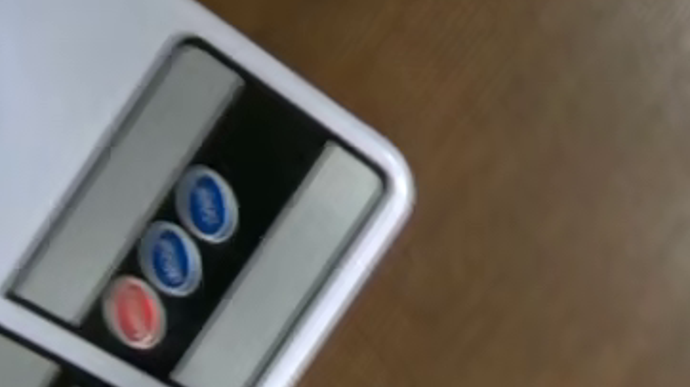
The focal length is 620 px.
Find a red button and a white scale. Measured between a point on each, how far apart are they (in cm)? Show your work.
Red button: at (134, 313), depth: about 13.6 cm
White scale: at (107, 208), depth: about 13.2 cm
Difference in the image plane: about 2.3 cm
Depth difference = 13.6 - 13.2 = 0.4 cm
Total distance = sqrt(difference in the image plane^2 + depth difference^2) = sqrt(2.3^2 + 0.4^2) = 2.3 cm
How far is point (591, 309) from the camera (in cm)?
16.9
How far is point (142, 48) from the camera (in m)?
0.130
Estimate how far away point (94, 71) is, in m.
0.128
